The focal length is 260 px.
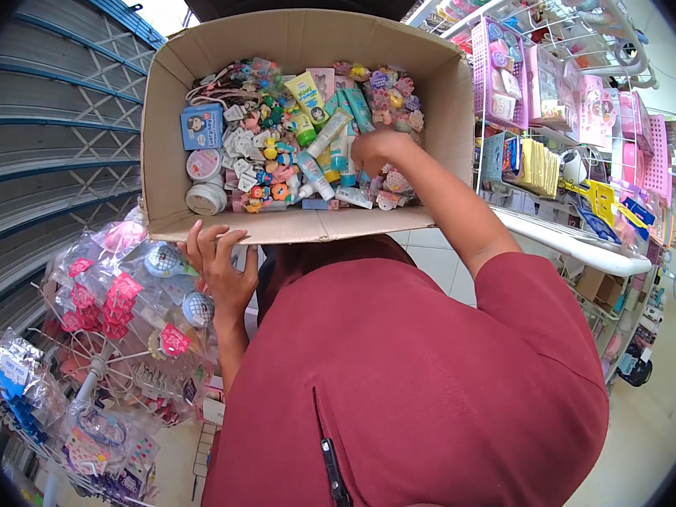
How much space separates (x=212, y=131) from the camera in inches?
17.42

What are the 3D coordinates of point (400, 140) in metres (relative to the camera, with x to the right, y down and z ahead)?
(0.099, -0.177, 0.374)

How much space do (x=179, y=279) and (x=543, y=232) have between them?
22.71 inches

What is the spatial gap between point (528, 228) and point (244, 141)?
528 millimetres

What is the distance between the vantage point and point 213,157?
47.9 centimetres

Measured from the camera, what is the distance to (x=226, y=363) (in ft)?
1.219

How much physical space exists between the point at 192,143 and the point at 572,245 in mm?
670

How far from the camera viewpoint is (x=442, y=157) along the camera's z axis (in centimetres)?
49.1

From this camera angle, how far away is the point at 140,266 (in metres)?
0.350

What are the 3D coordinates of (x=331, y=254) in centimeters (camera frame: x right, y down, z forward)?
(-1.1, 0.1, 42.7)

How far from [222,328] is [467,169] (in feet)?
1.625

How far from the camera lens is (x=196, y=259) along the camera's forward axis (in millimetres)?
352

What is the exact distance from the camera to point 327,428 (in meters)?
0.161

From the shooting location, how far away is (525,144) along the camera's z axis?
35.2 centimetres

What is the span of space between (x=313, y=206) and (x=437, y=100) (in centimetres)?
38.1

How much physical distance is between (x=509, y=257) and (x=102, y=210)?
136.0cm

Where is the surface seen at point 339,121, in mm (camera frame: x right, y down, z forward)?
(3, -284, 509)

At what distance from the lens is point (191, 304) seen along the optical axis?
1.261 ft
